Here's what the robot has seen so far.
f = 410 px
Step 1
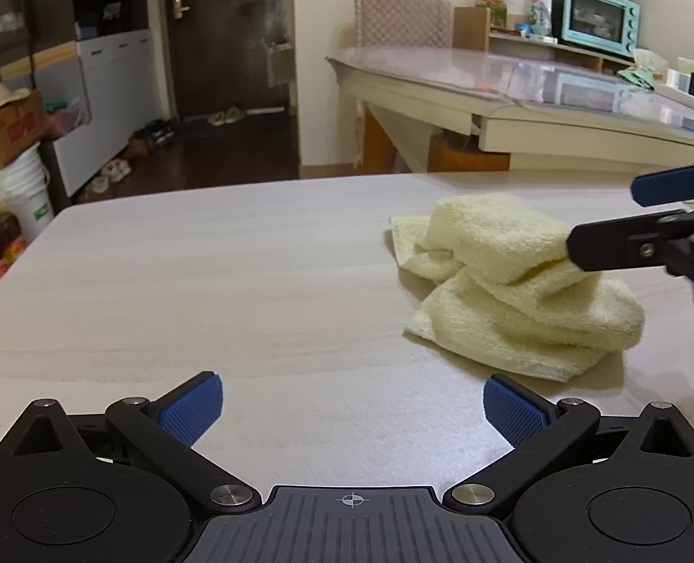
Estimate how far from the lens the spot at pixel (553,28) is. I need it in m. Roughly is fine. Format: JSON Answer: {"result_m": 1.36}
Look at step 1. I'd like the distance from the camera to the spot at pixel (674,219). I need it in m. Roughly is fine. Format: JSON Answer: {"result_m": 0.11}
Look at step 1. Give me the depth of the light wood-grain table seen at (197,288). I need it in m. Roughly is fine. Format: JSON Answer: {"result_m": 0.28}
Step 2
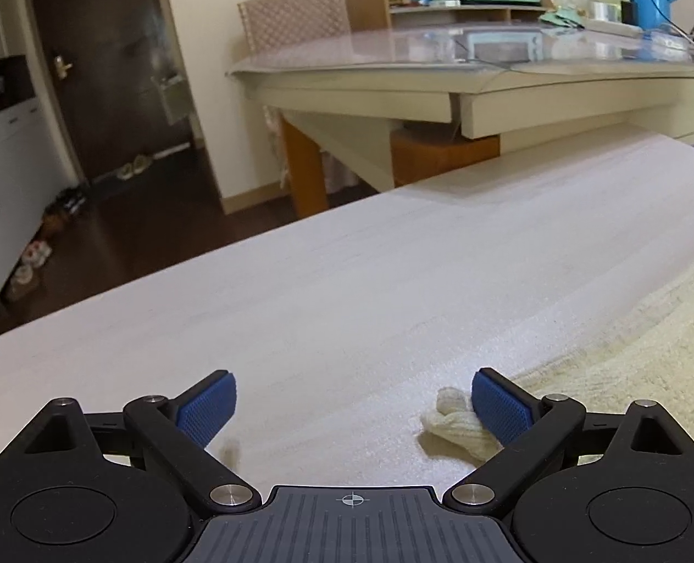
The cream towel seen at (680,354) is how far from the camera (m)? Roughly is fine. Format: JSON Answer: {"result_m": 0.13}
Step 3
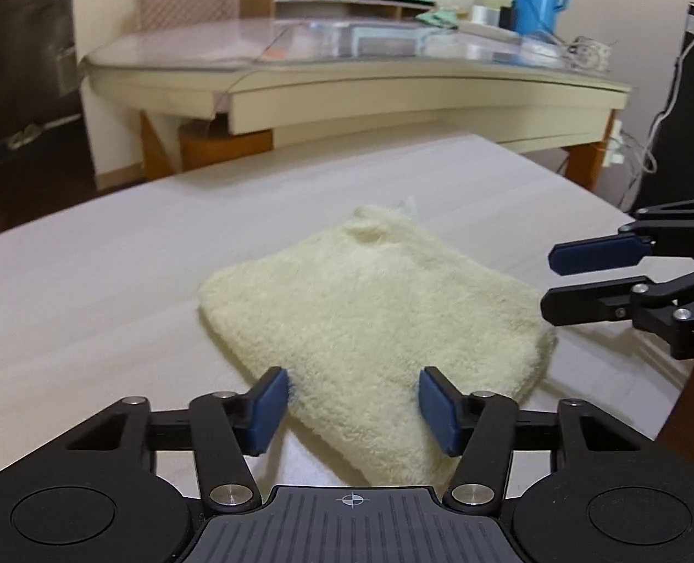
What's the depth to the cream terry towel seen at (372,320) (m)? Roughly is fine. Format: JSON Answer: {"result_m": 0.19}
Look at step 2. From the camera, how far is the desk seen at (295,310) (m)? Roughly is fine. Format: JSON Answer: {"result_m": 0.23}
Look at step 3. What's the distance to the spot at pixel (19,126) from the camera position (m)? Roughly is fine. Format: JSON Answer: {"result_m": 2.12}
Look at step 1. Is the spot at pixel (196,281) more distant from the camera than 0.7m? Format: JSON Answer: {"result": false}
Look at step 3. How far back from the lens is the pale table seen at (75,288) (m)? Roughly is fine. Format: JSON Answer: {"result_m": 0.22}
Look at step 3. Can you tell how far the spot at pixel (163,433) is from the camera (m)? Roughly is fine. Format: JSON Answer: {"result_m": 0.09}
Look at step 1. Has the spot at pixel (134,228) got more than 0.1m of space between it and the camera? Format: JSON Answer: {"result": true}
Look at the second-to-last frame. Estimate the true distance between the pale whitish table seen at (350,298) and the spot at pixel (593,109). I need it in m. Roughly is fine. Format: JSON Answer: {"result_m": 0.36}
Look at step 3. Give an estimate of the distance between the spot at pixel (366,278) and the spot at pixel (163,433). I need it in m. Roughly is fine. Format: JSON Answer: {"result_m": 0.14}
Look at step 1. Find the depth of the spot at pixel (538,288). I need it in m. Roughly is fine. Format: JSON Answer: {"result_m": 0.20}
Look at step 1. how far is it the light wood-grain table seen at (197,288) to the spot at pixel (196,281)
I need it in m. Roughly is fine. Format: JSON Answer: {"result_m": 0.01}
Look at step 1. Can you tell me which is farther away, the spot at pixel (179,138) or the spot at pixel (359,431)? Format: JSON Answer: {"result": "spot at pixel (179,138)"}
